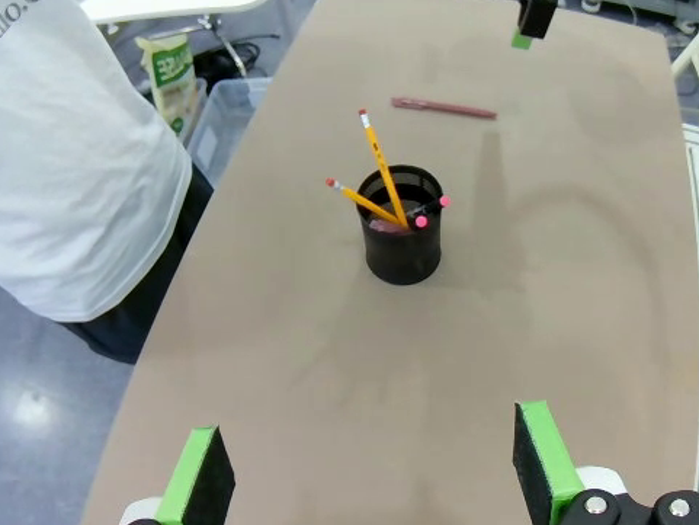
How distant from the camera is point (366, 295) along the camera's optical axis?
1.834 ft

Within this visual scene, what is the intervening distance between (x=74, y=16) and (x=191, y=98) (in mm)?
1433

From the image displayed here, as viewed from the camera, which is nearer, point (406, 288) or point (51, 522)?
point (406, 288)

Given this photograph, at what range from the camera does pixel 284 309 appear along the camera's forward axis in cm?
56.2

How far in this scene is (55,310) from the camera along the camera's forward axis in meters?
0.68

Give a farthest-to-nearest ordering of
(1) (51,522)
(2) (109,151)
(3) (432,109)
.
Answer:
(1) (51,522) > (3) (432,109) > (2) (109,151)

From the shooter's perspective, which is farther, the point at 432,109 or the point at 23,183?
the point at 432,109

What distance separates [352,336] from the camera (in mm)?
538

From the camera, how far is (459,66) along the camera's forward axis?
723 millimetres

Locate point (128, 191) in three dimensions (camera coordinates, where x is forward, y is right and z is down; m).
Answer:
(0.661, -0.296, -0.096)

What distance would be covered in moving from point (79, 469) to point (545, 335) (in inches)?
59.71

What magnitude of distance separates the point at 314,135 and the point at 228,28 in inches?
83.77

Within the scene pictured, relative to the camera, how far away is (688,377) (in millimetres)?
466

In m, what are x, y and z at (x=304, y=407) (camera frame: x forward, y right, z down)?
(0.506, -0.045, 0.143)

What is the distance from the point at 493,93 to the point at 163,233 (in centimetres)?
51.4

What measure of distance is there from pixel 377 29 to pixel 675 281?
0.57 metres

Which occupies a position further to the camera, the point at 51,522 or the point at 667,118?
the point at 51,522

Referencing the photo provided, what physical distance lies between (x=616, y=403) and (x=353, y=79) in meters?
0.55

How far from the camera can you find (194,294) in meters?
0.58

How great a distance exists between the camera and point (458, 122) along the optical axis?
2.188 feet

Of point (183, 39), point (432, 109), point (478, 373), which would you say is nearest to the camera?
point (478, 373)

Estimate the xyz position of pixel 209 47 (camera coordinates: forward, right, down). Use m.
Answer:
(2.387, -0.686, -1.056)

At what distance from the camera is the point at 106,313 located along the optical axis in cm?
73.6
